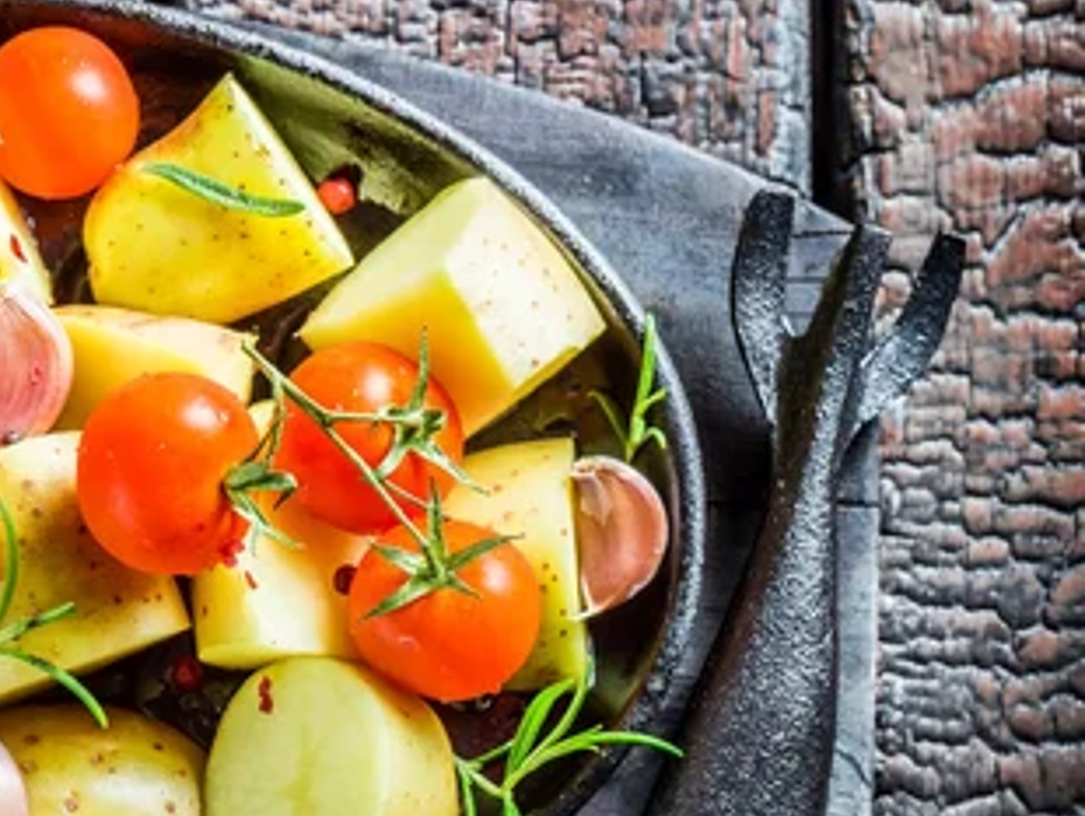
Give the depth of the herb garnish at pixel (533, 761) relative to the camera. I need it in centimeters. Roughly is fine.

54 cm

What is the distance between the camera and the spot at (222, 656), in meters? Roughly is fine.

0.54 m

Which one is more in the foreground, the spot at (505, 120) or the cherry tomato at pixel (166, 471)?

the cherry tomato at pixel (166, 471)

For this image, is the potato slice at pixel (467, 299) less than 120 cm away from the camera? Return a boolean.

true

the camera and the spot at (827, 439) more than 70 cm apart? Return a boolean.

false

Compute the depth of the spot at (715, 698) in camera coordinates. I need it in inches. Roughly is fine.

23 in

